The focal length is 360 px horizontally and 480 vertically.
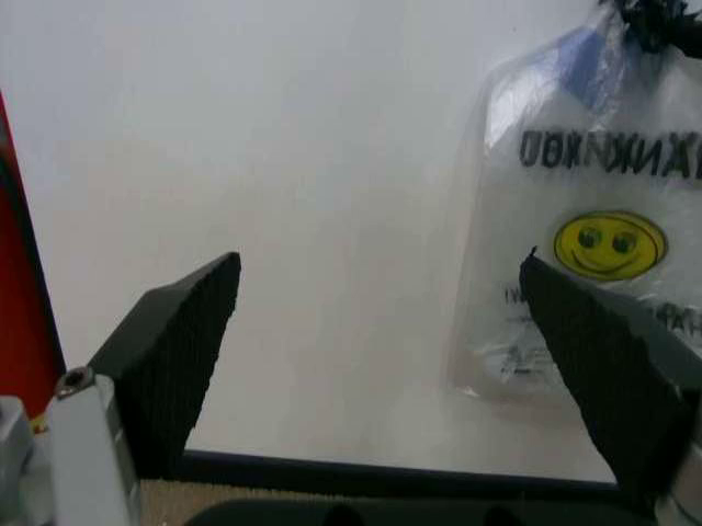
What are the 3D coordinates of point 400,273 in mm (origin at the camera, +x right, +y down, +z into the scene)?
(74, 10, 503)

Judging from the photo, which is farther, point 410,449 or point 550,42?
point 410,449

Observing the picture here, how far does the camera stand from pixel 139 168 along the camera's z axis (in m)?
0.48

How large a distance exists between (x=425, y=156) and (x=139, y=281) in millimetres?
432

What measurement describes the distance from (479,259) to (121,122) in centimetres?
48.1

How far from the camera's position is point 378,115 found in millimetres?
449

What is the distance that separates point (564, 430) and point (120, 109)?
0.73 metres

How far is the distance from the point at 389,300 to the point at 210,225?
266 millimetres

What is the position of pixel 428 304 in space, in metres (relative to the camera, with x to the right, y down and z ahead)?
(0.115, 0.043, 0.514)

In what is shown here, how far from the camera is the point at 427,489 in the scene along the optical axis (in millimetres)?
596

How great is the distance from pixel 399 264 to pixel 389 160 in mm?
109

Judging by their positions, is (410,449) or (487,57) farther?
(410,449)

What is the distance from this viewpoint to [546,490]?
587 millimetres

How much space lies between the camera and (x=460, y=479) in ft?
1.94

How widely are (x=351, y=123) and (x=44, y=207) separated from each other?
445 millimetres

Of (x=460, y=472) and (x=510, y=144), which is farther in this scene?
(x=460, y=472)

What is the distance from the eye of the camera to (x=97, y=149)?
0.48m

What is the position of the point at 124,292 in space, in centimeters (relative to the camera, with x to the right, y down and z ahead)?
(-33.6, 3.1, 53.2)

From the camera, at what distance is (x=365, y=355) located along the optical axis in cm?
54.1

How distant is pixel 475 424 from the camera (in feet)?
1.85

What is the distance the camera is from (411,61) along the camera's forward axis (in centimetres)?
43.1
